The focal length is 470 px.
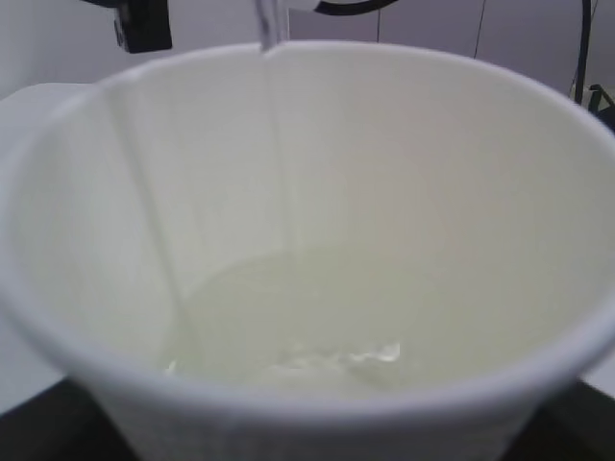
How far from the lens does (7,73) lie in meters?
0.58

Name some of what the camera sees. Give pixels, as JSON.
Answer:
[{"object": "paper cup", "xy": [317, 221]}]

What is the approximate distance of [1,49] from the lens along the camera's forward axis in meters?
0.56

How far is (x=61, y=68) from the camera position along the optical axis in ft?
2.03

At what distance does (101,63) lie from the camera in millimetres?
638
